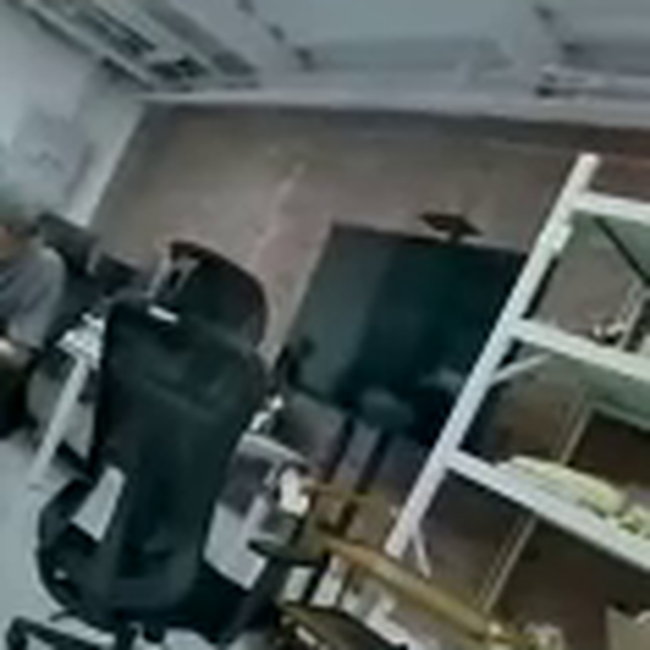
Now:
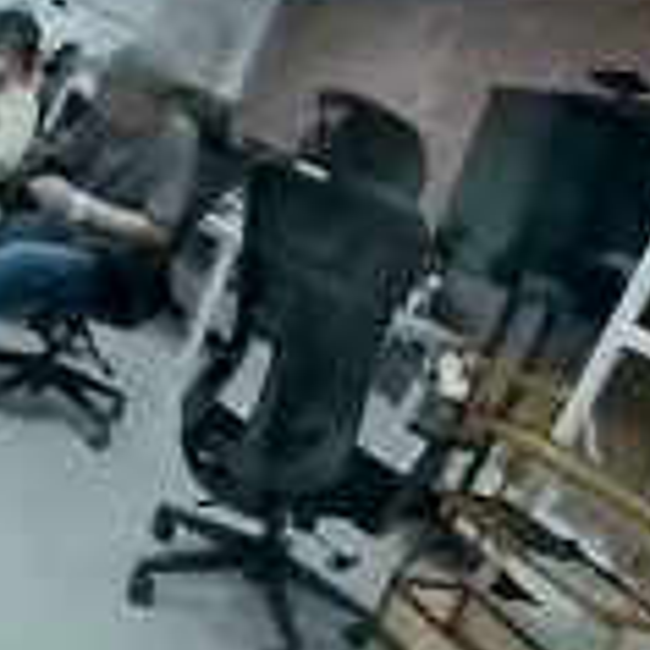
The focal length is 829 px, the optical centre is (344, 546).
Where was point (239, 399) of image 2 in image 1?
[93, 520]
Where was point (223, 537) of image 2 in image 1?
[75, 649]
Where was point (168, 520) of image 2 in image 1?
[21, 633]
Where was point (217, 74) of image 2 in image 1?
[76, 191]
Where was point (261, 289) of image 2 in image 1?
[115, 415]
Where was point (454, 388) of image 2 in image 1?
[294, 504]
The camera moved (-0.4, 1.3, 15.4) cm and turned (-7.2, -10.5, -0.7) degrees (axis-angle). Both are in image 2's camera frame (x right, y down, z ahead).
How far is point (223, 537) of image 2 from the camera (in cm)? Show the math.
Same point in image 1: (75, 649)
Lens distortion: too large to triangulate
Depth ~ 199.8 cm
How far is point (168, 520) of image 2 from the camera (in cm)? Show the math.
Same point in image 1: (21, 633)
Lens distortion: too large to triangulate
Depth ~ 210.2 cm
